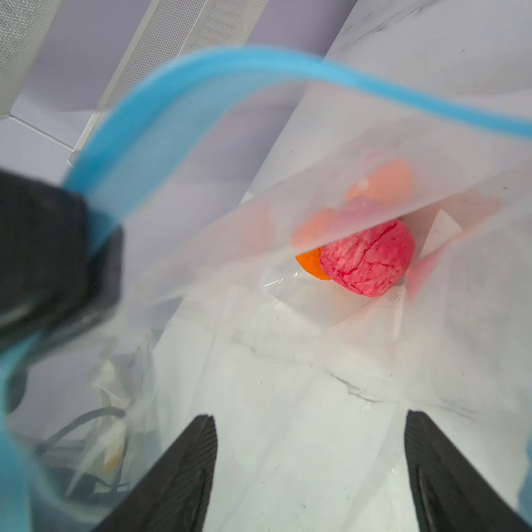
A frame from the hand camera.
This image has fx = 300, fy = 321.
1. Based on this wrist cam shot, is the pink toy food at <366, 261> left of where the TCP is now? (yes/no)
no
2. After going 0.3 m forward, am I still short of the pink toy food at <366, 261>? (yes/no)
no
